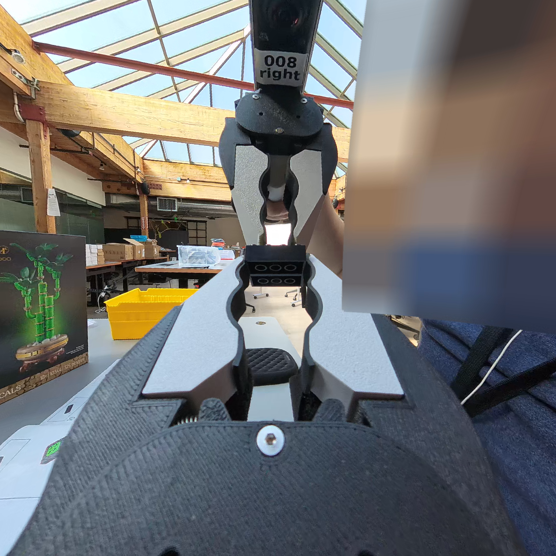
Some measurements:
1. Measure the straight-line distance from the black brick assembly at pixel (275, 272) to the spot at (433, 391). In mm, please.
86mm.
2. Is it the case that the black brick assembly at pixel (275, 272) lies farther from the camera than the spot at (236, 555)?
Yes.
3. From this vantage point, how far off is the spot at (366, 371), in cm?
6.8cm.
